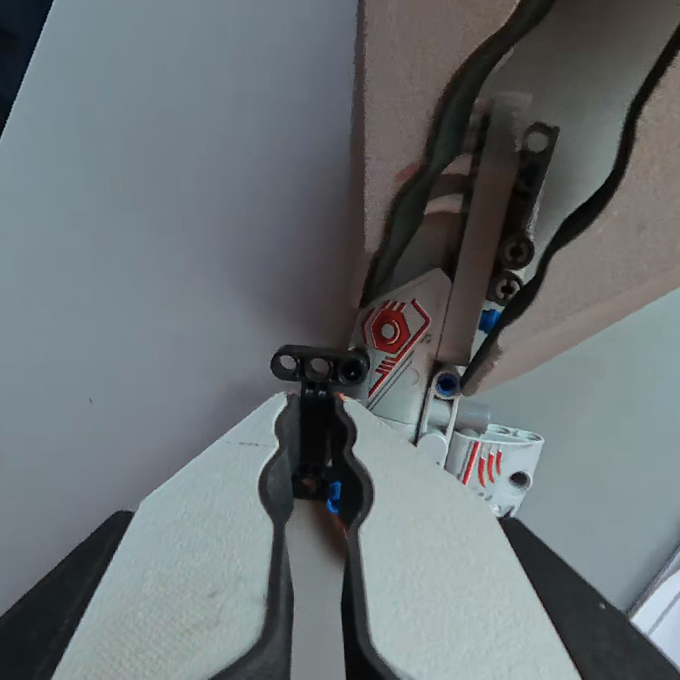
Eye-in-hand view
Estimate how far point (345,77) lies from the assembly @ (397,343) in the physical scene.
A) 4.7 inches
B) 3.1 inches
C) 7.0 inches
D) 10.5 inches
B

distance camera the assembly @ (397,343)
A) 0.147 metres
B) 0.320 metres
A

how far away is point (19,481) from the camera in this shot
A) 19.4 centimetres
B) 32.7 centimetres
A

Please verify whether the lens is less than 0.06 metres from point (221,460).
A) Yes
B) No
B

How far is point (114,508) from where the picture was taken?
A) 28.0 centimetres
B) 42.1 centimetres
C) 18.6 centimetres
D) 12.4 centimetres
C

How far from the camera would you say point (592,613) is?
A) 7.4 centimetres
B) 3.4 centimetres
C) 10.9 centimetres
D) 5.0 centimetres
A

